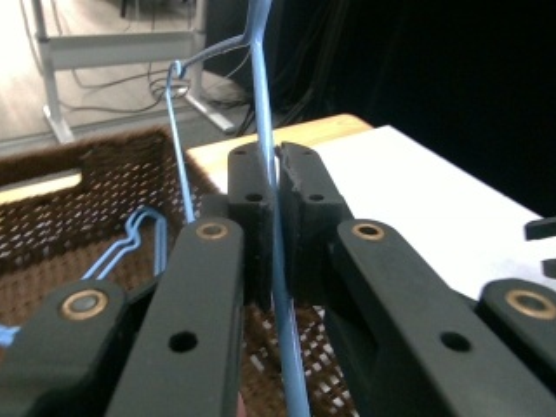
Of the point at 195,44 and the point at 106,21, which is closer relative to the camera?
the point at 195,44

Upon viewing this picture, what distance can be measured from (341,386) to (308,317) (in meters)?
0.051

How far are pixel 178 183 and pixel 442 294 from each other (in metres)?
0.355

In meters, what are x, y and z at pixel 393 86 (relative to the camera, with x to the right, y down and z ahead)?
(0.411, -0.441, 1.395)

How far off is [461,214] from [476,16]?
779 millimetres

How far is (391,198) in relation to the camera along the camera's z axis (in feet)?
1.952

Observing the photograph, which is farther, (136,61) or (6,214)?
(136,61)

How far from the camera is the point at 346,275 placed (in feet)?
0.245

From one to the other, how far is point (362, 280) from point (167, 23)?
3438 millimetres

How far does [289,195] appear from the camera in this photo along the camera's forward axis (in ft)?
0.314

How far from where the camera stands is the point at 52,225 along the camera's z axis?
0.366 m

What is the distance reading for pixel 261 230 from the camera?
0.288ft

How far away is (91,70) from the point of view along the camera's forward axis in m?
2.212

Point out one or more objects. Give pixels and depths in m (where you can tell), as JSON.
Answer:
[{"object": "perforated brown wall", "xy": [6, 226], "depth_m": 0.331}, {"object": "hanger", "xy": [268, 131]}]

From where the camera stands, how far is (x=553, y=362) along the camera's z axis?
0.179ft

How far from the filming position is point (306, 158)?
10.7 centimetres

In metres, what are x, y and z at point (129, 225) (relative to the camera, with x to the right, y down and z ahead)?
(-0.157, 0.017, 0.387)

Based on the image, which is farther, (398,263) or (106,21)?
(106,21)
